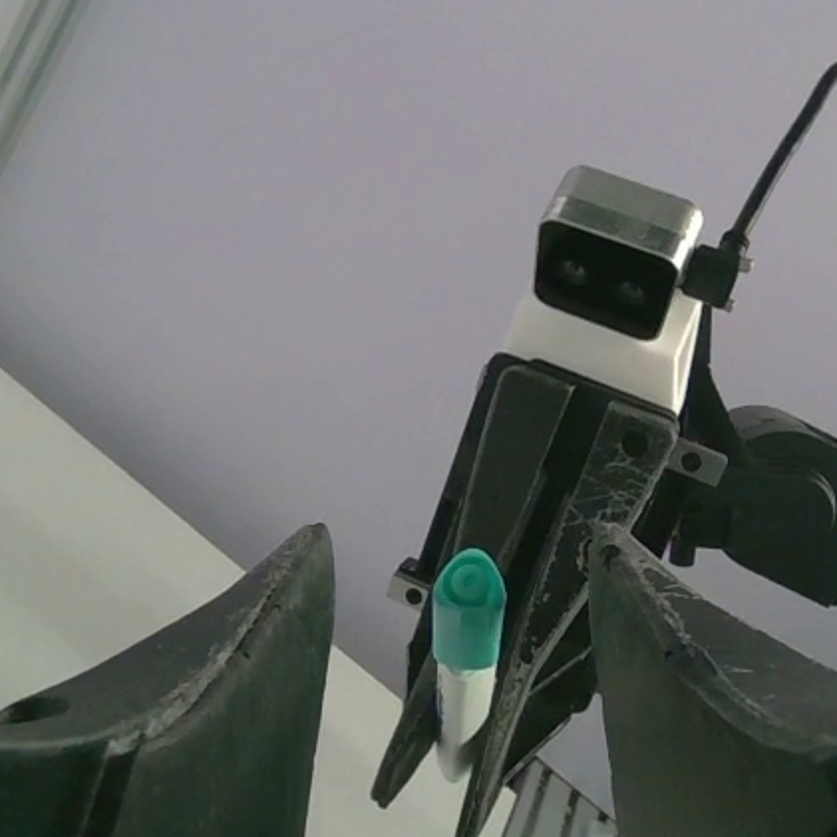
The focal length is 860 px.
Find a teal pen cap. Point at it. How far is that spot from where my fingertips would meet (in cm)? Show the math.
Where the fingertips would meet: at (460, 546), depth ≈ 14.9 cm
Teal pen cap: at (468, 611), depth ≈ 14.9 cm
Ahead = object depth - fingertip depth = 14.9 - 14.9 = 0.0 cm
Right of the fingertips ≈ 0.1 cm
Down from the fingertips ≈ 1.1 cm
Total distance = √(ahead² + right² + down²) = √(0.0² + 0.1² + 1.1²) = 1.1 cm
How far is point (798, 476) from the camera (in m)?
0.311
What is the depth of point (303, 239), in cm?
72.9
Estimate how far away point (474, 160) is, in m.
0.692
